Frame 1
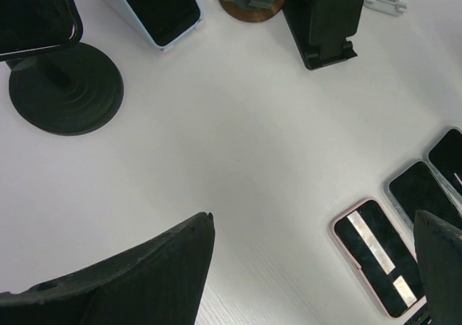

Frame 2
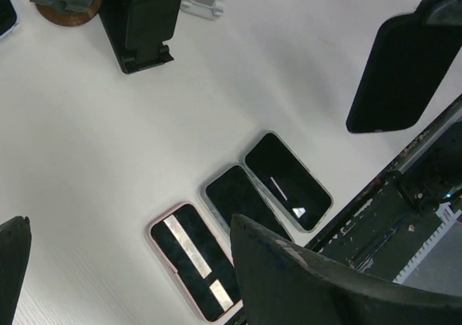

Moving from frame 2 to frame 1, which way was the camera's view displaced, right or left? Left.
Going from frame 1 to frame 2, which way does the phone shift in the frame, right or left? Left.
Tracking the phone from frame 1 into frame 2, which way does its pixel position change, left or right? Left.
